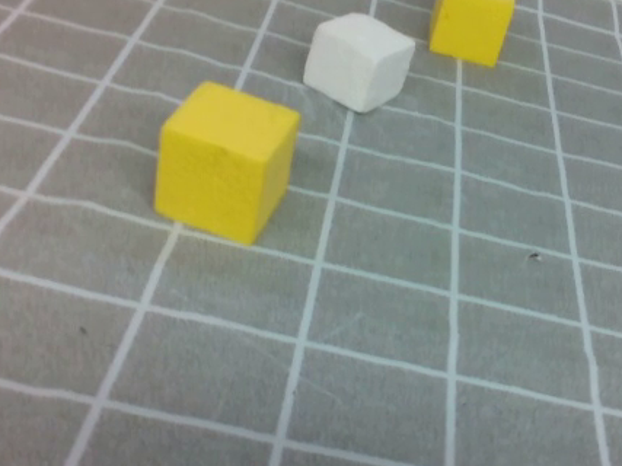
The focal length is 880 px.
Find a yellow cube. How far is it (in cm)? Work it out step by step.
Location: (226, 140)
Edge pixels: (200, 228), (245, 94)
Span in pixels = sqrt((245 - 200)**2 + (228 - 94)**2) = 141 px
Physical span ~ 4.8 cm
Depth = focal length * physical span / span in pixels = 880 * 4.8 / 141 = 30.0 cm
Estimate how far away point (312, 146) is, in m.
0.35
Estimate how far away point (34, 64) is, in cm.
34.7
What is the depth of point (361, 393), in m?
0.26
